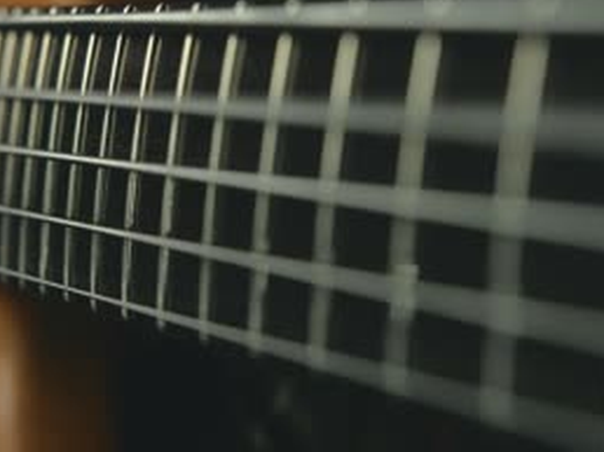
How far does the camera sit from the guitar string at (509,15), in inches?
11.6in from the camera.

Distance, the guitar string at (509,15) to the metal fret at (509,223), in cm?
My estimate is 3.4cm.

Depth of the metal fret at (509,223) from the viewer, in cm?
It's 29.6cm away.

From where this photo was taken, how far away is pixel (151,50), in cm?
Somewhere near 38.4cm.

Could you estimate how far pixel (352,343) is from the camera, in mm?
That's 328mm.

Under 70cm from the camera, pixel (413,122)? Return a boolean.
true

